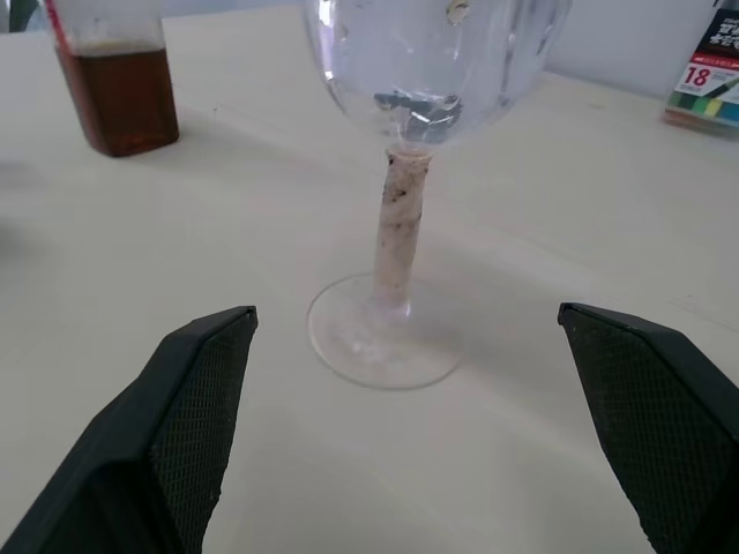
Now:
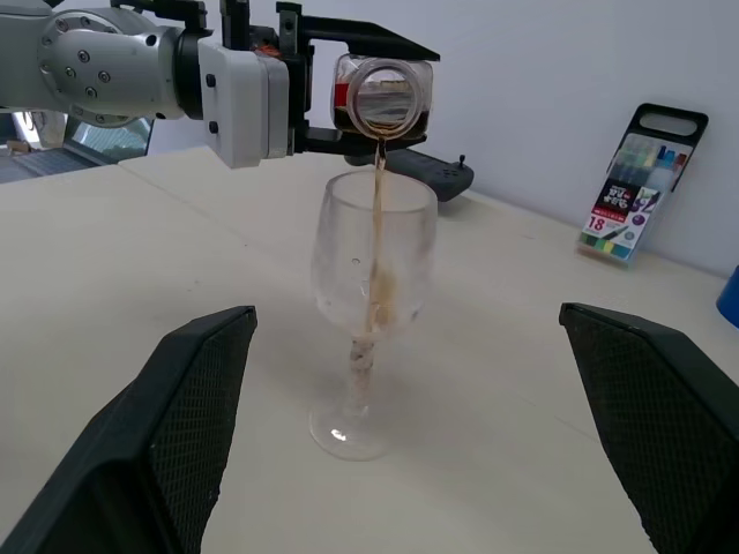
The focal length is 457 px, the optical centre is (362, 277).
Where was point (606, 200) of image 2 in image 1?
[715, 41]
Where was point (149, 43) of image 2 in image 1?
out of view
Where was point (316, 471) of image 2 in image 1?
[329, 409]
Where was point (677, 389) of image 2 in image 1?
on the gripper
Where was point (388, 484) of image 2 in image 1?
[458, 428]
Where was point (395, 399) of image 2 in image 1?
[451, 295]
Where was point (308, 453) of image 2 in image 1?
[314, 378]
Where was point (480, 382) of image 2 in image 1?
[578, 270]
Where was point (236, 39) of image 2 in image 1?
out of view
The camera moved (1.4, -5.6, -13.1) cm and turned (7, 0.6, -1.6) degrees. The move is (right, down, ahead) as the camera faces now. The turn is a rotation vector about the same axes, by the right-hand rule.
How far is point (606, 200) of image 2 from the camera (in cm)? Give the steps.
In image 1: (715, 41)
Lens distortion: small
Without the rotation = (715, 41) rotated by (-7, -0.6, 1.6) degrees = (695, 118)
Parallax in x = 695 - 606 = 89 px
Pixels from centre = 695 - 362 = 333 px
Depth = (focal length × move right - pixels from centre × move ahead) / parallax = (457 × 1.4 - 333 × (-13.1)) / 89 = (639.8 - (-4362.3)) / 89 = 5002.1 / 89 = 56.2 cm
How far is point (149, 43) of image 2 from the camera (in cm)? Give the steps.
In image 1: out of view, so can't triangulate
Depth by eye ≈ 22.4 cm
